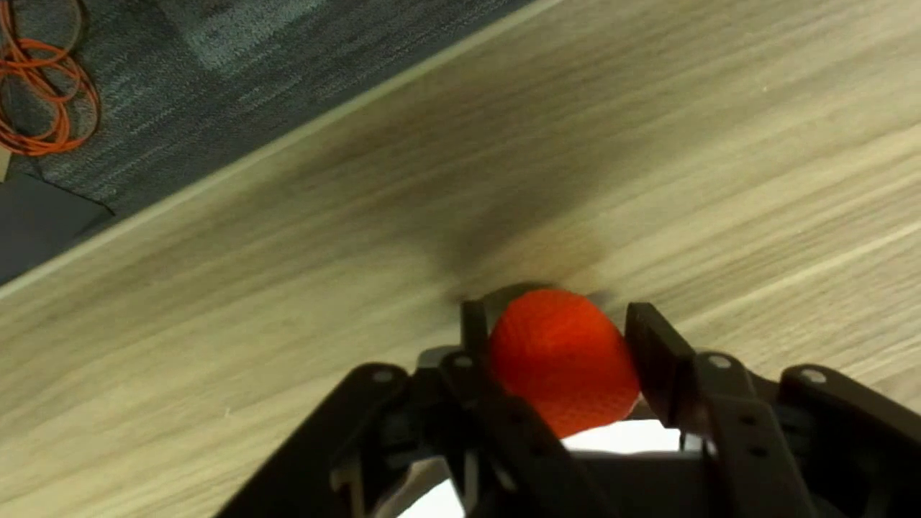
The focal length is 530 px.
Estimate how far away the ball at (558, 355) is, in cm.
15.1
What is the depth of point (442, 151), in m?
0.156
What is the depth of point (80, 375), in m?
0.175
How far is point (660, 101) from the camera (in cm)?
15.7
